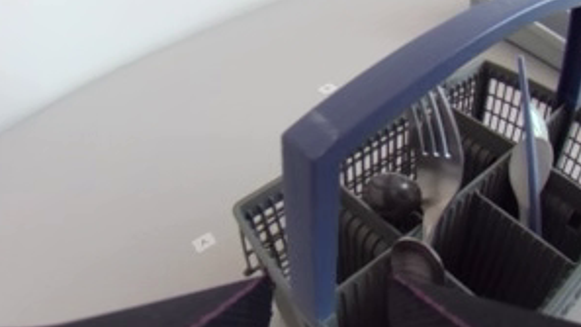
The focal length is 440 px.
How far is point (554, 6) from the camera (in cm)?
17.0
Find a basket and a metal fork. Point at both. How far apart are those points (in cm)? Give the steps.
Basket: pixel (523, 269), depth ≈ 22.1 cm
Metal fork: pixel (435, 143), depth ≈ 20.0 cm
Gap across the image ≈ 8.7 cm
Depth gap = 22.1 − 20.0 = 2.1 cm
Total distance = √(gap across the image² + depth gap²) = √(8.7² + 2.1²) = 8.9 cm
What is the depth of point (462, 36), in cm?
14.4
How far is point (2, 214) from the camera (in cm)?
40.4
